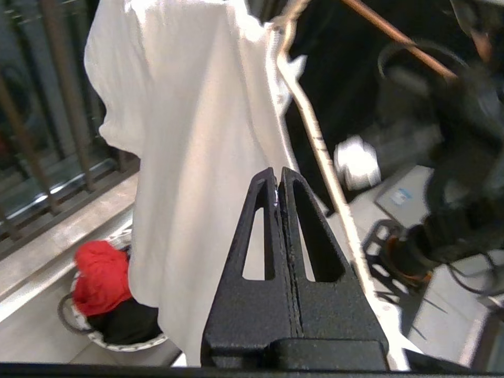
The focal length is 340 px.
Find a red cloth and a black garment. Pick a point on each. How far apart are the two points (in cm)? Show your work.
Red cloth: pixel (102, 287), depth ≈ 96.1 cm
Black garment: pixel (128, 327), depth ≈ 95.7 cm
Offset in the image plane ≈ 13.2 cm
Depth offset = 96.1 − 95.7 = 0.4 cm
Total distance = √(offset in the image plane² + depth offset²) = √(13.2² + 0.4²) = 13.2 cm
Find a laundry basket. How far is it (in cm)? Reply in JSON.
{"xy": [118, 240], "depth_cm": 107.1}
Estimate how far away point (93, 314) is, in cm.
96.0
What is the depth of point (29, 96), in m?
0.759
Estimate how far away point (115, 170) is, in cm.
119.6
